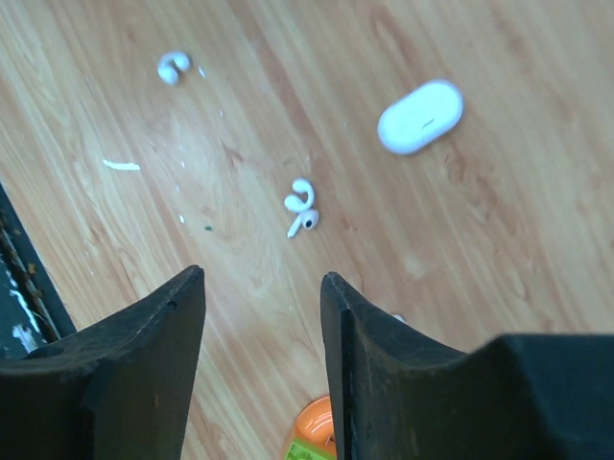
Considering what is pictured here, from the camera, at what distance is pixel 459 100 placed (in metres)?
0.32

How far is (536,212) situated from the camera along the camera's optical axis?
0.34 metres

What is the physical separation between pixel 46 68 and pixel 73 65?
26 mm

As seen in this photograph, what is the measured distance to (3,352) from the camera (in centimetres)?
36.5

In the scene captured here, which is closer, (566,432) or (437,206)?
(566,432)

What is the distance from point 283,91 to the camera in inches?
13.43

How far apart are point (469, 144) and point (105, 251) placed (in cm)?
32.4

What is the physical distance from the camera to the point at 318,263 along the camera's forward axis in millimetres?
350

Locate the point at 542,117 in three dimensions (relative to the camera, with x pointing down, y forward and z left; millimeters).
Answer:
(-89, 336, -185)

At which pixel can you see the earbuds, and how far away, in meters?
(300, 205), 0.334 meters

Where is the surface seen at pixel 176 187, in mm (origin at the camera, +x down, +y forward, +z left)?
(-37, 350, 114)

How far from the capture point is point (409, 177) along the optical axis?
0.34 metres

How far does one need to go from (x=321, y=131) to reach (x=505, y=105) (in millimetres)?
146

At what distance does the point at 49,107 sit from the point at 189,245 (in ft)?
0.58

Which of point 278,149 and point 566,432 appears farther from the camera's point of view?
point 278,149

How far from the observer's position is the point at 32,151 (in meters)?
0.35

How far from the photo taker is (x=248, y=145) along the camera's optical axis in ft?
1.13
